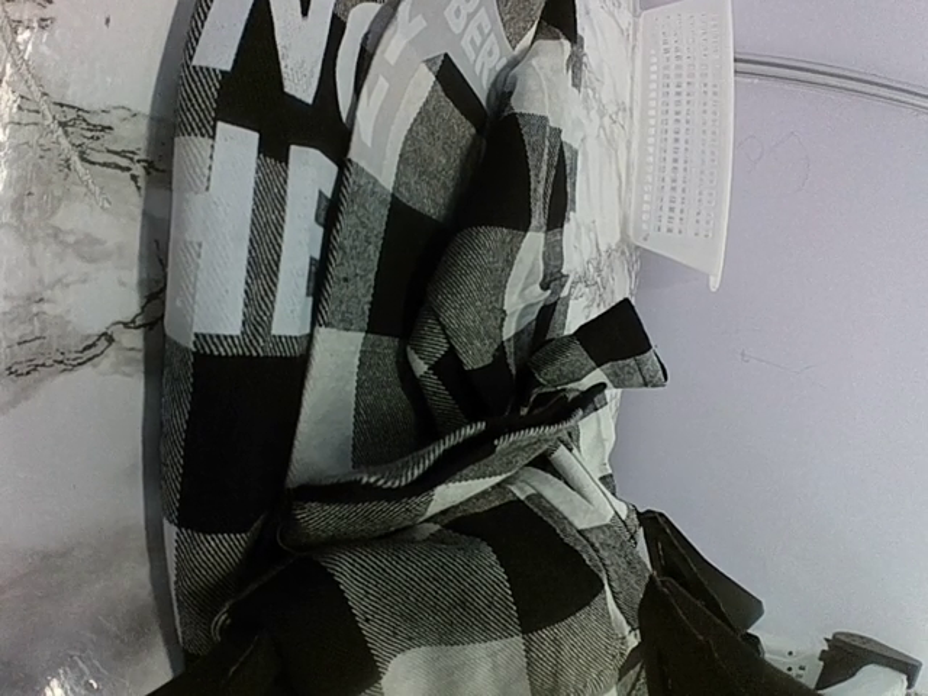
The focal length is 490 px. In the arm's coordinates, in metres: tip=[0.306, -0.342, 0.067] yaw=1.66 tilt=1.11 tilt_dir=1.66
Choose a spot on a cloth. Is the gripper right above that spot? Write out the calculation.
Cloth: pixel (421, 477)
Where the gripper would land: (425, 592)
Offset right in the image ≈ 0.021 m
Offset up in the image ≈ 0.012 m
Image right, in the arm's axes = (cos(yaw), sin(yaw)) = (cos(1.66), sin(1.66)) = (-0.089, 0.996)
Image up, in the arm's axes = (-sin(yaw), cos(yaw)) = (-0.996, -0.089)
Move = offset right · image right + offset up · image up = 0.021 · (-0.089, 0.996) + 0.012 · (-0.996, -0.089) = (-0.014, 0.020) m
Target = tip + move = (0.306, -0.342) + (-0.014, 0.020) = (0.292, -0.322) m
Distance to move = √((-0.014)² + 0.020²) = 0.024 m
Lined up (within 0.02 m)? 0.024 ≥ 0.02, so no
